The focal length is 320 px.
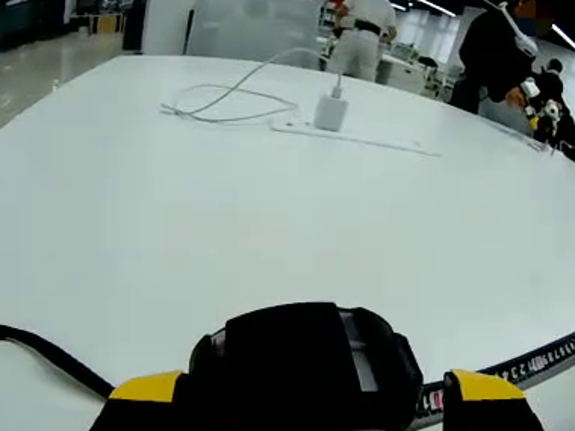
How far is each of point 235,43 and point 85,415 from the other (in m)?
1.08

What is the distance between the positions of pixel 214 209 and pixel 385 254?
0.15 metres

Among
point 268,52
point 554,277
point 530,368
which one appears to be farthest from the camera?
point 268,52

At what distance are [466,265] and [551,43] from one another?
700.1cm

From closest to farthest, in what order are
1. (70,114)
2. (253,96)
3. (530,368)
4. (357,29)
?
(530,368) → (70,114) → (253,96) → (357,29)

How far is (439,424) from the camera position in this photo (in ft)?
0.45

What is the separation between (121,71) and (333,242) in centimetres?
69.7

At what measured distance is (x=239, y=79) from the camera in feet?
2.23

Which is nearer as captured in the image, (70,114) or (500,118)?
(70,114)

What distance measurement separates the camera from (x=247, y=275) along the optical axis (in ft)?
0.71

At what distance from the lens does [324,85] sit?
2.562 feet

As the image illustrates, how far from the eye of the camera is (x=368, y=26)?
7.838ft

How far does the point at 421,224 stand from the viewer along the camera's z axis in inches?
12.06

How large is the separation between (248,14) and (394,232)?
98.0 centimetres

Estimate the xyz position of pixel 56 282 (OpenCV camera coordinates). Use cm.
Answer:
(-16.1, 4.3, 17.5)

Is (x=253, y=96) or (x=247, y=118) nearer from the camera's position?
(x=247, y=118)

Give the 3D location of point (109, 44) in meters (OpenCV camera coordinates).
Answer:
(-2.804, -2.604, 3.856)

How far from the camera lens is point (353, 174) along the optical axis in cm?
37.0

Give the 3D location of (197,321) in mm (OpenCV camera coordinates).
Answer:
(-55, 62, 178)

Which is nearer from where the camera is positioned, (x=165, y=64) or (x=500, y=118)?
(x=165, y=64)

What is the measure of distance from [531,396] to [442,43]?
6.80 meters

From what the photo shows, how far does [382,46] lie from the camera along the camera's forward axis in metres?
2.59

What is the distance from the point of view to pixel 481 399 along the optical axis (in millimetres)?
72
